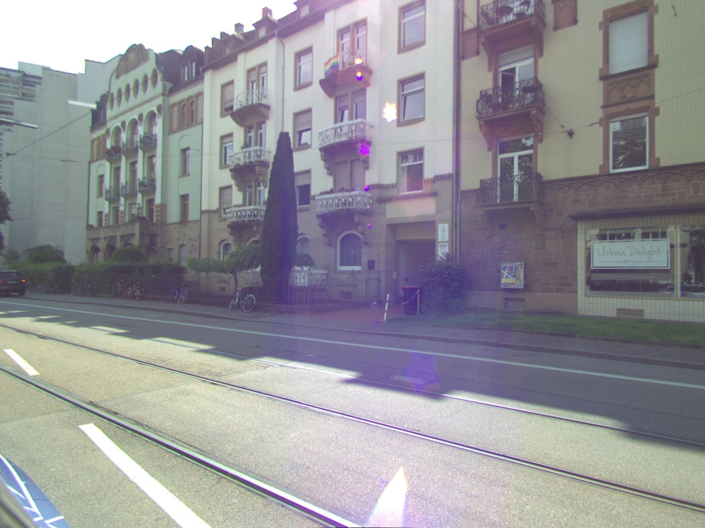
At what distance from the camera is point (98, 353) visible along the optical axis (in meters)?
8.50

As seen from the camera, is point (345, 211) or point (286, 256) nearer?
point (286, 256)

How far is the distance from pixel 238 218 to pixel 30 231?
4628 centimetres

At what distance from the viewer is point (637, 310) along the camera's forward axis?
14710mm

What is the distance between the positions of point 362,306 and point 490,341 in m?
9.80

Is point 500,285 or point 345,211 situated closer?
point 500,285

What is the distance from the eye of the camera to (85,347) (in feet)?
29.7

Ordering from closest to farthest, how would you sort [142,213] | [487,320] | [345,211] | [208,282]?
[487,320], [345,211], [208,282], [142,213]

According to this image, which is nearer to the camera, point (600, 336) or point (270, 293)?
point (600, 336)

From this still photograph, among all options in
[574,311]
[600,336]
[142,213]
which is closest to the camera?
[600,336]

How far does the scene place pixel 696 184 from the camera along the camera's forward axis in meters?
13.8

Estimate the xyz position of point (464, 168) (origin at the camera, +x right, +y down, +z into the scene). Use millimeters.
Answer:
(4874, -4044, 19001)

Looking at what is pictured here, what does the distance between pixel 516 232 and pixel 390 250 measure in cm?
627

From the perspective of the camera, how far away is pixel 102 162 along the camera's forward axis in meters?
42.7

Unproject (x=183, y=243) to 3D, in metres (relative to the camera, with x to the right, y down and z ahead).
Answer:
(-12.47, -1.47, 33.06)

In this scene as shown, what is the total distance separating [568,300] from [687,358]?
765 centimetres

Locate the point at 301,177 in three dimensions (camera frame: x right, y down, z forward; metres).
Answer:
(-2.98, -4.91, 25.85)

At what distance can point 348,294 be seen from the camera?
73.5 ft

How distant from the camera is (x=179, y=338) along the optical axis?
34.5ft

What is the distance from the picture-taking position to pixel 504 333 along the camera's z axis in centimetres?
1154

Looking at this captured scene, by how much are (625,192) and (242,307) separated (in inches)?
588

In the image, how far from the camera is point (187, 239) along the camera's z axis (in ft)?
108

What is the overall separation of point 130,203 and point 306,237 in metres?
20.8
